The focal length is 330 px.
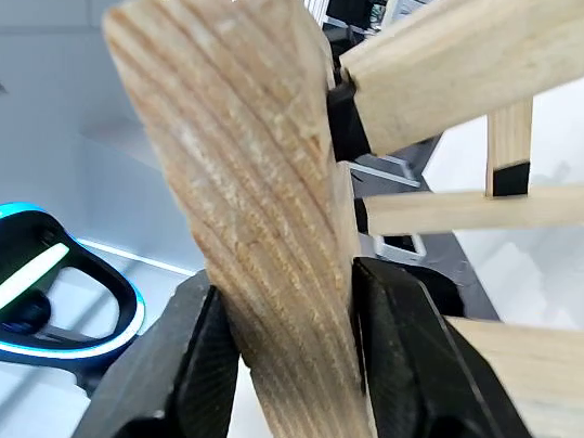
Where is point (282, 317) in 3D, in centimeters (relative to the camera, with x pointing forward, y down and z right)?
(6.9, 2.1, -0.2)

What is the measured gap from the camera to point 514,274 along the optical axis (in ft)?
1.156

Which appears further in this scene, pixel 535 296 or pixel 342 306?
pixel 535 296

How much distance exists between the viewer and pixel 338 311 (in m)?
0.069

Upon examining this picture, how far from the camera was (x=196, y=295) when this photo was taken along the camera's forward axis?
0.231 feet

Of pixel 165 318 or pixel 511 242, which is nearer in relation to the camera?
pixel 165 318

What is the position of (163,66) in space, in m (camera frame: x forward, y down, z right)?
(0.066, -0.028, -0.024)

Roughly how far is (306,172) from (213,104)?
22 mm

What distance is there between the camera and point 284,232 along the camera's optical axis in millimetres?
67

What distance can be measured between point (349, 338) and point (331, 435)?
3.3cm

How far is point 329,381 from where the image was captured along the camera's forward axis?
7.5 centimetres

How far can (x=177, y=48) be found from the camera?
0.214 feet

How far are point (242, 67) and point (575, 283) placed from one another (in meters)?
0.343

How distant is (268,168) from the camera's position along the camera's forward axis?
6.6 centimetres

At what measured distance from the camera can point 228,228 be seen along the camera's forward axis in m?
0.069

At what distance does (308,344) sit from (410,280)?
2.6cm

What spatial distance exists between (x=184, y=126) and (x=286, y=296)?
40 millimetres

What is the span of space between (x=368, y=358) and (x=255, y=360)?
0.088ft

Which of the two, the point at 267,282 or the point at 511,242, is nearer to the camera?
the point at 267,282

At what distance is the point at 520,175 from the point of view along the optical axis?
235 mm

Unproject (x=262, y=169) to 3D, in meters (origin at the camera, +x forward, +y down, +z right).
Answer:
(0.066, -0.009, -0.006)
